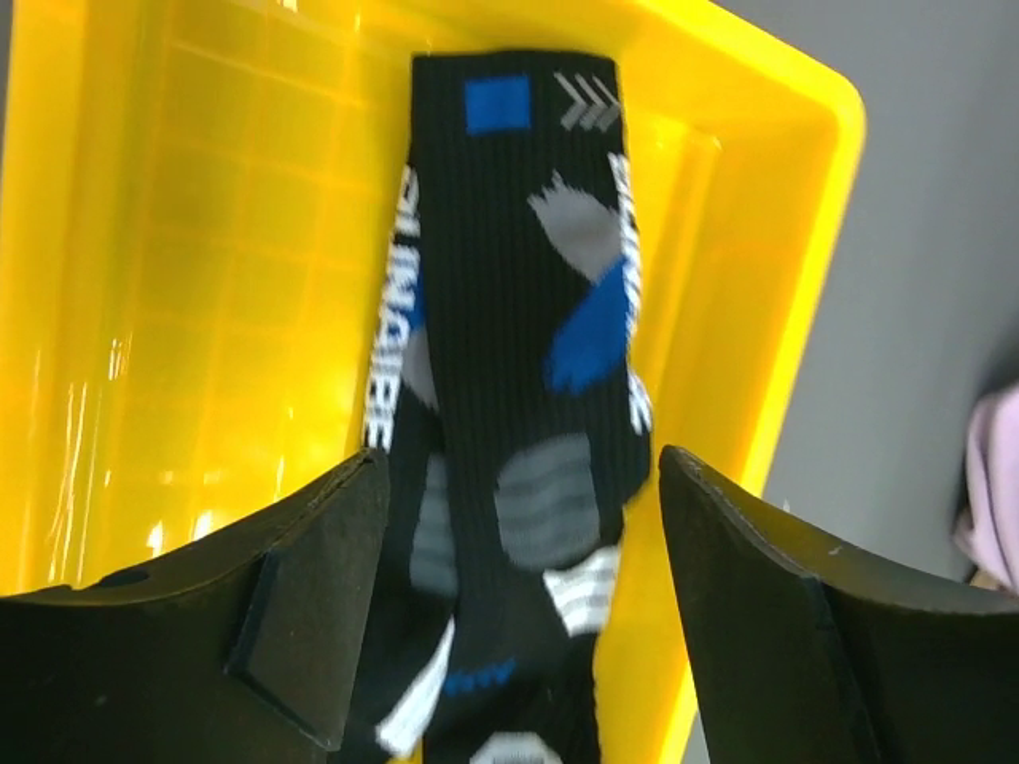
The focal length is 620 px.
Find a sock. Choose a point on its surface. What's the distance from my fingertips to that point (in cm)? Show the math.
Where the fingertips would meet: pixel (521, 463), depth ≈ 14.9 cm
Sock: pixel (529, 231), depth ≈ 21.0 cm
Forward = object depth - fingertip depth = 21.0 - 14.9 = 6.1 cm
Right of the fingertips ≈ 0.3 cm
Down from the fingertips ≈ -7.0 cm
Straight-line distance = √(forward² + right² + down²) = √(6.1² + 0.3² + (-7.0)²) = 9.3 cm
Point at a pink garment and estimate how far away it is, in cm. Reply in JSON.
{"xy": [989, 529], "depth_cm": 42.0}
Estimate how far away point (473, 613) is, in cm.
25.1
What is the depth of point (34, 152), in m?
0.133
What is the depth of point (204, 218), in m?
0.194
